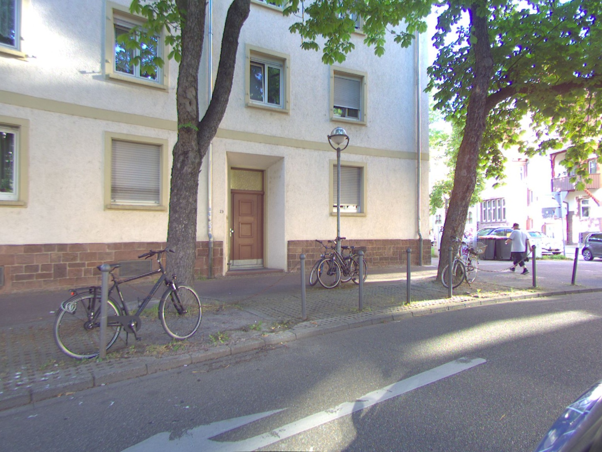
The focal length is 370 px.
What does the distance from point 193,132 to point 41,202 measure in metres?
4.36

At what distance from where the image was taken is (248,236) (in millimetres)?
11585

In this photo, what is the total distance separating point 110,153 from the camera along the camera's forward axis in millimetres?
8617

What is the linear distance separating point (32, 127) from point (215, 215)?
15.0 ft

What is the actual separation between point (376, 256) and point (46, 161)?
991 centimetres

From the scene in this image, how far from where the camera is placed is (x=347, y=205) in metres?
12.8

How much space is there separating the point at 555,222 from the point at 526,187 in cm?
450

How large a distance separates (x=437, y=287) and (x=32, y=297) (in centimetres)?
862

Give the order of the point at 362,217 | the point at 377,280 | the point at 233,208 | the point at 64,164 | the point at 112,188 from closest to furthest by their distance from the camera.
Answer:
1. the point at 64,164
2. the point at 112,188
3. the point at 377,280
4. the point at 233,208
5. the point at 362,217

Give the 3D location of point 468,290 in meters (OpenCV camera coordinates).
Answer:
(3.73, 1.38, 8.61)

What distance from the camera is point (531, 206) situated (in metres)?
41.1

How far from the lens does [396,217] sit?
13.5m

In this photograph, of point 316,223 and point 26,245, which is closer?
point 26,245

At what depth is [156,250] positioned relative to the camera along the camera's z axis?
4.68 metres

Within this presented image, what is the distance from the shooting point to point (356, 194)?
12.9 metres

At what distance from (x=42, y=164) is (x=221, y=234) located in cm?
450

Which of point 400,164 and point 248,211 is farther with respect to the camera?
point 400,164

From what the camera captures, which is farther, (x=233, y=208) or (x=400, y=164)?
(x=400, y=164)

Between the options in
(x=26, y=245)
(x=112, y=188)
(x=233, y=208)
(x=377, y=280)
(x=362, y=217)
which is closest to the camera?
(x=26, y=245)

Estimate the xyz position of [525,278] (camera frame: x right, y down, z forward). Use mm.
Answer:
(6193, 1402, 10743)

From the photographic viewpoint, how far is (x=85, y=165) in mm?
8301

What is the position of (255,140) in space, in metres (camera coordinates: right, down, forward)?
(-1.34, -2.42, 10.91)

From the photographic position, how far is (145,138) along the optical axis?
908 cm
